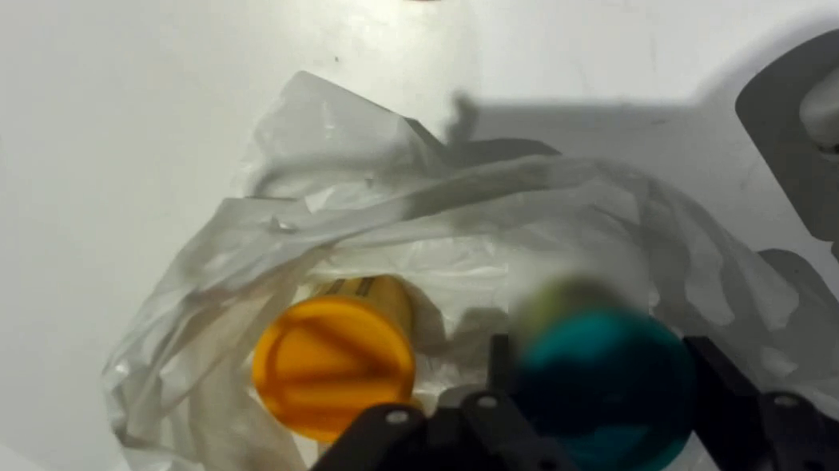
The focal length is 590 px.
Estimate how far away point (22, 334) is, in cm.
23.9
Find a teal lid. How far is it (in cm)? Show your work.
Location: (604, 396)
Edge pixels: (548, 330), (680, 450)
Span in the image = sqrt((680 - 548)**2 + (450 - 330)**2) = 178 px
Physical span ~ 4.8 cm
Distance = focal length * physical span / span in the image = 590 * 4.8 / 178 = 15.9 cm
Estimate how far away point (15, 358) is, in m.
0.242
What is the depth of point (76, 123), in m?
0.211
